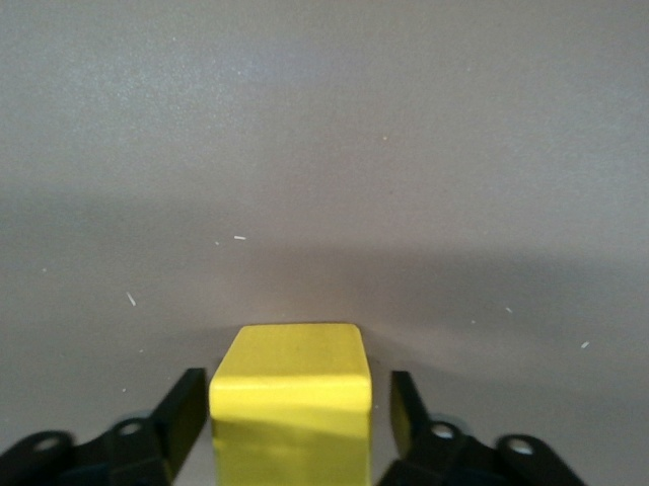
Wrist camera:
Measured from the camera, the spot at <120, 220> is 15.7 centimeters away.
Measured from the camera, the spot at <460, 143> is 15.0 centimeters away.
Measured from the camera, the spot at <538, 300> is 15.9 centimeters away.
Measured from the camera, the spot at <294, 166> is 15.2 centimeters away.
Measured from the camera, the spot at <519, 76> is 14.5 centimeters away.
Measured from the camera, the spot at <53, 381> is 16.8 centimeters away.
